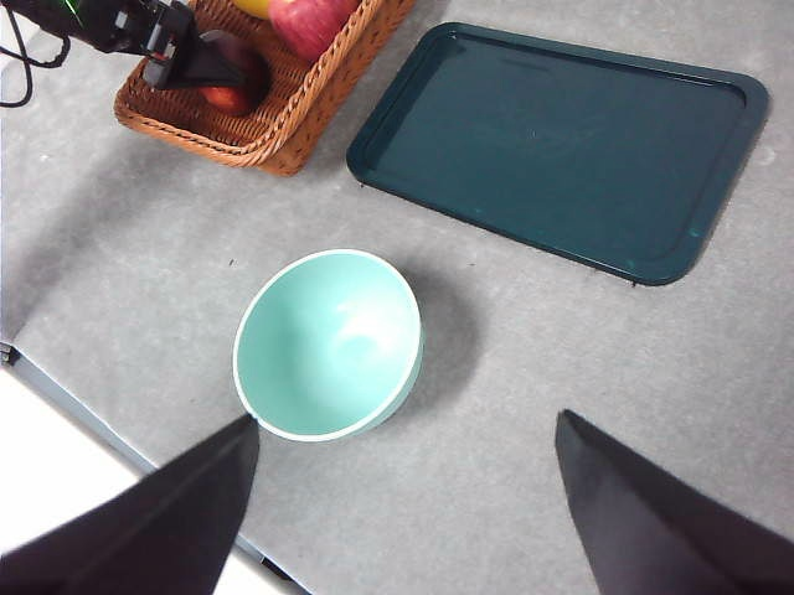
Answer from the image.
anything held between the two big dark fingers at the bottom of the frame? No, those two fingers are open with nothing held between them.
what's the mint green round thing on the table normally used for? Holding or serving food
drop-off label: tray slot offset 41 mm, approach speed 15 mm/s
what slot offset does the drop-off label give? 41 mm
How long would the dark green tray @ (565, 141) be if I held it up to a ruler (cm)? 27.0
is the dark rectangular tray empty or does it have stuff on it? Empty
